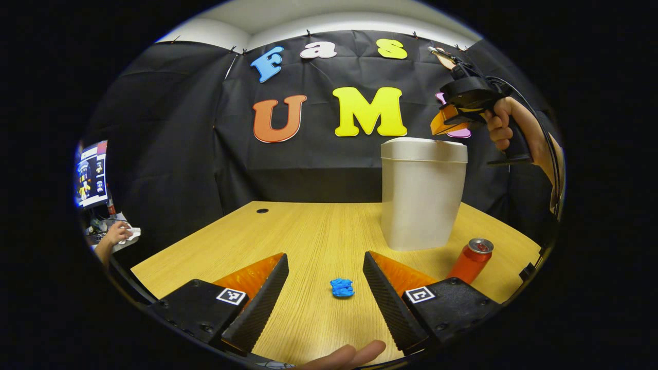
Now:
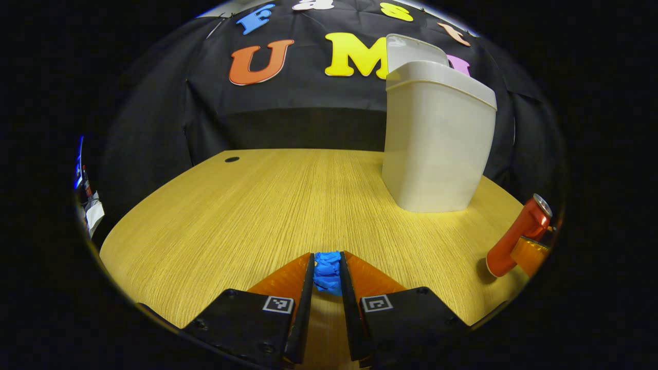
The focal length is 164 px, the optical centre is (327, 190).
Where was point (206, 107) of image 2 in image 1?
[234, 159]
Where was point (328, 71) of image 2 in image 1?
[337, 131]
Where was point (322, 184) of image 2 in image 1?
[335, 235]
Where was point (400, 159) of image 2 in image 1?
[390, 214]
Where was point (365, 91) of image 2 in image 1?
[368, 149]
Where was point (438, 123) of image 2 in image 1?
[412, 190]
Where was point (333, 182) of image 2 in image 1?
[344, 233]
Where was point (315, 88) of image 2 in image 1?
[328, 149]
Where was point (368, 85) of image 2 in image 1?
[371, 143]
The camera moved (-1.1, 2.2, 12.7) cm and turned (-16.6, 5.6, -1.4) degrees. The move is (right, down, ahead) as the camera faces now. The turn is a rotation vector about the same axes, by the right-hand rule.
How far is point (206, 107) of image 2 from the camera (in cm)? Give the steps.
Same point in image 1: (234, 159)
Lens distortion: too large to triangulate
Depth ~ 48.2 cm
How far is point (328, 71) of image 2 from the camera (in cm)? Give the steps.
Same point in image 1: (337, 131)
Lens distortion: too large to triangulate
Depth ~ 45.2 cm
